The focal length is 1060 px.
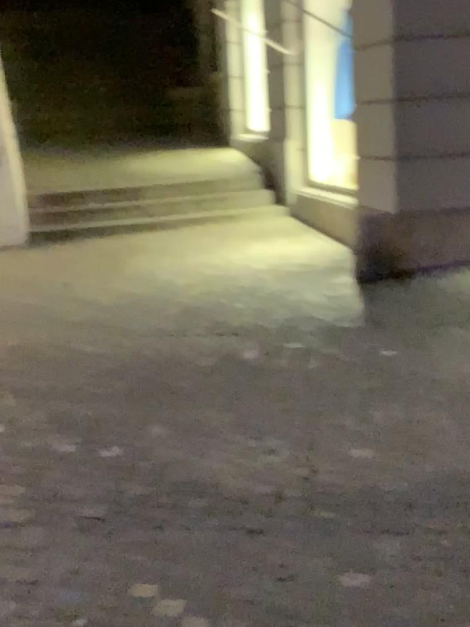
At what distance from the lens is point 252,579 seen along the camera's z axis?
113 inches

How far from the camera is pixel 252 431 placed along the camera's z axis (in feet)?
13.7

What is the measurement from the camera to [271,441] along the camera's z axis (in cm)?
404

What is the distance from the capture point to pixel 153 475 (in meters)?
3.74

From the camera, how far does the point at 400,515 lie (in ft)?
10.8

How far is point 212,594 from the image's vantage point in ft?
9.16
